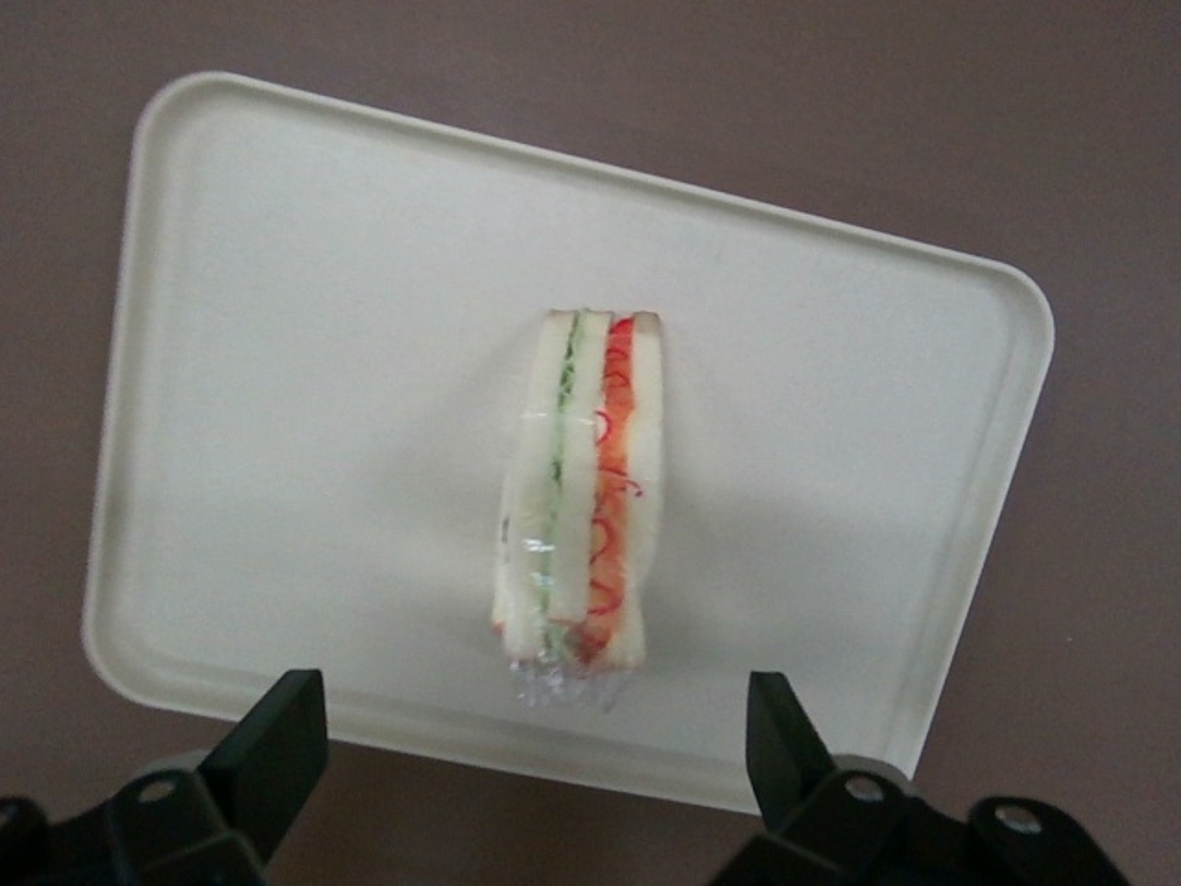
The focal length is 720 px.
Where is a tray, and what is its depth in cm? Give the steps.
Location: (296, 370)
Opposite edges: (110, 371), (977, 580)
Size in the image = sqrt((977 - 110)**2 + (580 - 371)**2) = 892 px
Real size ~ 38.6 cm
Depth = focal length * real size / size in the image = 720 * 38.6 / 892 = 31.2 cm
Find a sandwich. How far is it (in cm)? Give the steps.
Location: (582, 490)
Opposite edges: (501, 498), (659, 515)
Size in the image = sqrt((659 - 501)**2 + (515 - 498)**2) = 159 px
Real size ~ 5.3 cm
Depth = focal length * real size / size in the image = 720 * 5.3 / 159 = 24.0 cm
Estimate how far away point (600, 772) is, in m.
0.34
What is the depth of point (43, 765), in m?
0.33
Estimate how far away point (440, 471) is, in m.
0.31
